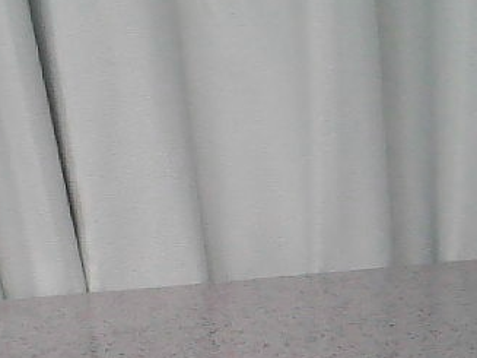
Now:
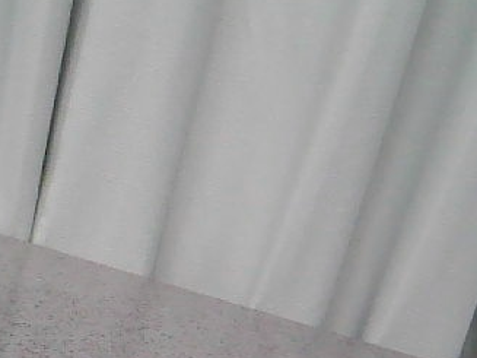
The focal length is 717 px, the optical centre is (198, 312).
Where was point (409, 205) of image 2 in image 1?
[432, 111]
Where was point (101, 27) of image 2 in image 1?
[72, 71]
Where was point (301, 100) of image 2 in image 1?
[284, 56]
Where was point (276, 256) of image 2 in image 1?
[319, 214]
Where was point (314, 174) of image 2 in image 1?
[324, 122]
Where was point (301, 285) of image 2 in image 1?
[355, 232]
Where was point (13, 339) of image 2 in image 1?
out of view
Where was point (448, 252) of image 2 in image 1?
out of view
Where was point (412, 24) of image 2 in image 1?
out of view
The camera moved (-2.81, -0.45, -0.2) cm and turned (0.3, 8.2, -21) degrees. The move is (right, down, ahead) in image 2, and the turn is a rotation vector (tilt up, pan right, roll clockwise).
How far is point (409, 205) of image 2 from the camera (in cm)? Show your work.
Same point in image 1: (432, 111)
Lens distortion: small
Corrected for the turn = (432, 111) rotated by (-0.3, -8.2, 21) degrees = (377, 198)
Parallax in x = 377 - 409 = -32 px
Pixels from centre = 377 - 198 = 179 px
Depth = (focal length × move right - pixels from centre × move ahead) / parallax = (717 × (-2.81) - 179 × (-0.2)) / (-32) = (-2014.77 - (-35.8)) / (-32) = -1978.97 / (-32) = 61.8 cm
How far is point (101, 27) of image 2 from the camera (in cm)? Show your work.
Same point in image 1: (72, 71)
Lens distortion: small
Corrected for the turn = (72, 71) rotated by (-0.3, -8.2, 21) degrees = (64, 20)
Parallax in x = 64 - 101 = -37 px
Pixels from centre = 64 - 198 = -134 px
Depth = (focal length × move right - pixels from centre × move ahead) / parallax = (717 × (-2.81) - (-134) × (-0.2)) / (-37) = (-2014.77 - 26.8) / (-37) = -2041.57 / (-37) = 55.2 cm
